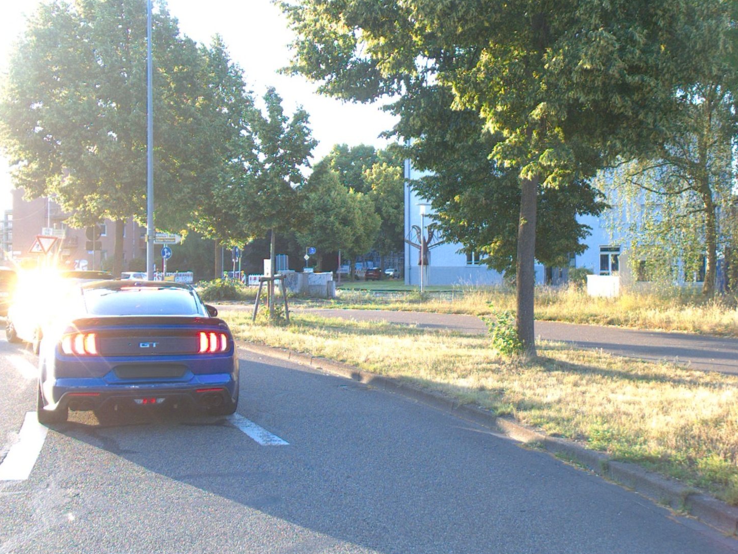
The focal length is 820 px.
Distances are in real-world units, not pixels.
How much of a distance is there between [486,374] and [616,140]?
10.8 ft

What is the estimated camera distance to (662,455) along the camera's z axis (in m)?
6.04

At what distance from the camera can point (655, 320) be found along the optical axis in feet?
61.5

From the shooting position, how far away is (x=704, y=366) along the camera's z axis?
11.5 meters

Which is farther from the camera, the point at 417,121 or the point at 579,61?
the point at 417,121

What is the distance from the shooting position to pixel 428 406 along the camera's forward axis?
891cm

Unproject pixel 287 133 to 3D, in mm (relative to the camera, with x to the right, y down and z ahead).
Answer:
(-2004, -3355, 20133)

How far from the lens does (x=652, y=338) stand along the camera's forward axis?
1547 centimetres

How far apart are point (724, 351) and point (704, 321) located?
4.19 meters

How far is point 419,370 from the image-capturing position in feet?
34.7

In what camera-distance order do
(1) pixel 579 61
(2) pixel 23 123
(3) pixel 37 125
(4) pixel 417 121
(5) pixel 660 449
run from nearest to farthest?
(5) pixel 660 449
(1) pixel 579 61
(4) pixel 417 121
(2) pixel 23 123
(3) pixel 37 125

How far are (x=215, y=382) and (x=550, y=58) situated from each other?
17.0 feet

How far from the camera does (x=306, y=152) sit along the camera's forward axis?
20551 millimetres

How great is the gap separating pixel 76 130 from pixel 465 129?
51.4 ft

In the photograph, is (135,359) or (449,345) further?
(449,345)

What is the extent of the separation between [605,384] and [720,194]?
20058 millimetres

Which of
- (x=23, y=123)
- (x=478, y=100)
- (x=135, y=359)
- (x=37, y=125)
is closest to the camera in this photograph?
(x=135, y=359)

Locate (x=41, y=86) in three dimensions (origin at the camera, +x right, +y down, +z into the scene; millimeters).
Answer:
(-10159, -5640, 25706)

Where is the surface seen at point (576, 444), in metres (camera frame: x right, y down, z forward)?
(1.73, 1.33, 6.80)

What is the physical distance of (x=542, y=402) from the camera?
8117mm

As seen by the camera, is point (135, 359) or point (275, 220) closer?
point (135, 359)

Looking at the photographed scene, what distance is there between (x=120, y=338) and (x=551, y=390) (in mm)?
4571

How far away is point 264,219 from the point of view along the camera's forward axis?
20539mm
